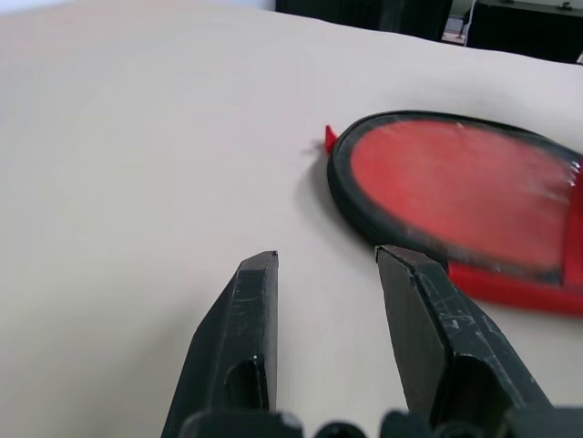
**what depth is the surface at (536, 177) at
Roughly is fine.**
Estimated at 24 cm.

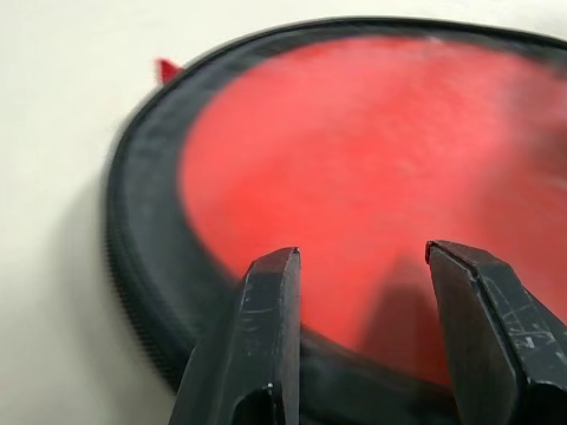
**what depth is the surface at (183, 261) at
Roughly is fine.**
Estimated at 11 cm.

